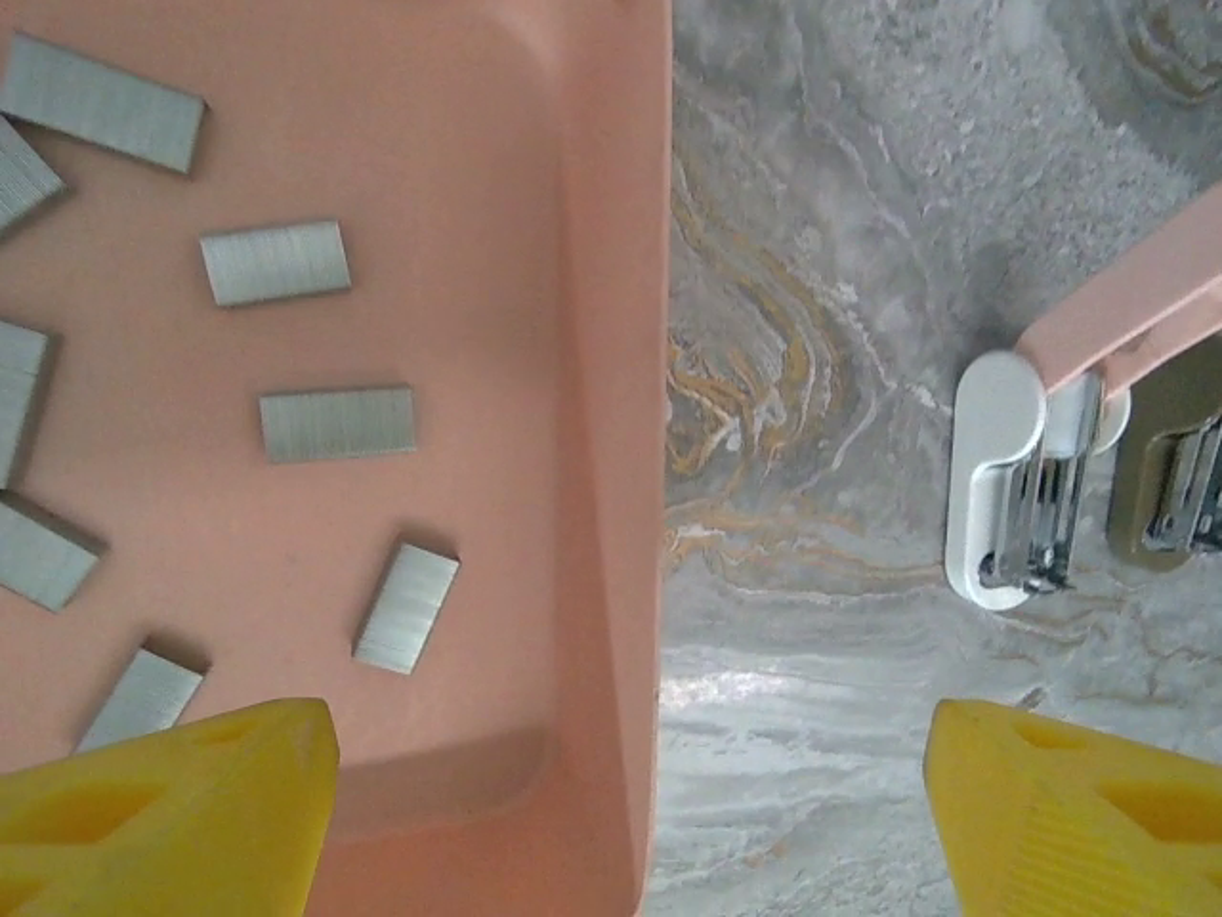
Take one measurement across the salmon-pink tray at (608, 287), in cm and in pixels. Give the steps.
Physical span ≈ 10.9 cm
Edge pixels: (33, 458), (661, 458)
Span in pixels = 661 − 33 = 628 px
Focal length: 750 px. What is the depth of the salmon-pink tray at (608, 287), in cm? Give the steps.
Distance from the camera = focal length × physical span ÷ span in pixels = 750 × 10.9 ÷ 628 = 13.0 cm
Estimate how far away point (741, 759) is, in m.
0.18
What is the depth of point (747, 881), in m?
0.19
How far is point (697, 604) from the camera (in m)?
0.17
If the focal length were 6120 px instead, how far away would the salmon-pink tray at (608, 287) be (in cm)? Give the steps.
Distance from the camera = focal length × physical span ÷ span in pixels = 6120 × 10.9 ÷ 628 = 106.2 cm
